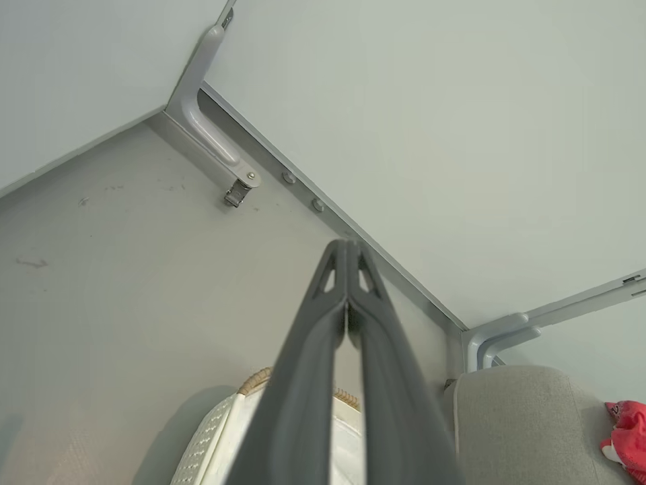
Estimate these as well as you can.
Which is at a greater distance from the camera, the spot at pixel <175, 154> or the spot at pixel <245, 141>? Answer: the spot at pixel <245, 141>
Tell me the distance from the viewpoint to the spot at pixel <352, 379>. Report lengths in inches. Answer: 26.1 in
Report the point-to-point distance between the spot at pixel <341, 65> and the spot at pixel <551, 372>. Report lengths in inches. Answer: 26.8 in
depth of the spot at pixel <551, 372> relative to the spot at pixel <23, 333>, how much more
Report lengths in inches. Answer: 8.1 in
